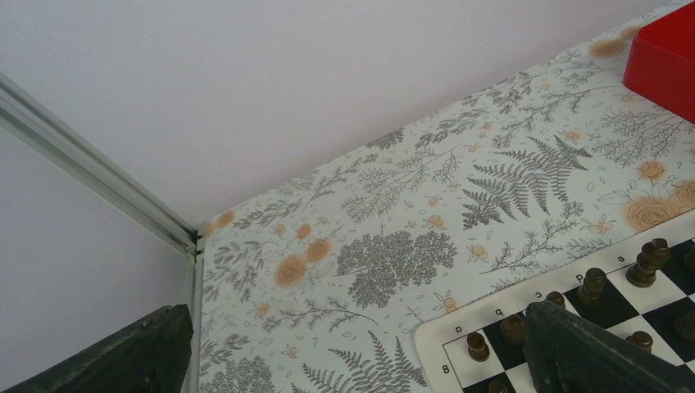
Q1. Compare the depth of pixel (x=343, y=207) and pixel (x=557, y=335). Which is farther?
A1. Pixel (x=343, y=207) sits farther back.

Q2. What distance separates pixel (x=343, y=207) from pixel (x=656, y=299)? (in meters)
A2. ~0.310 metres

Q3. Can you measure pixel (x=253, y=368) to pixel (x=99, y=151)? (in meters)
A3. It comes to 0.325 metres.

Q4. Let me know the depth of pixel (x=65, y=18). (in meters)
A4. It's roughly 0.343 metres from the lens.

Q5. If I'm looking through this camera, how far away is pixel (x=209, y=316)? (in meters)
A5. I'd estimate 0.419 metres.

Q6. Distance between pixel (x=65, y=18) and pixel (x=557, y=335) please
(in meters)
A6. Looks like 0.465 metres.

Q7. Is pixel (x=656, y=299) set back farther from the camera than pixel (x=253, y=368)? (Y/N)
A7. N

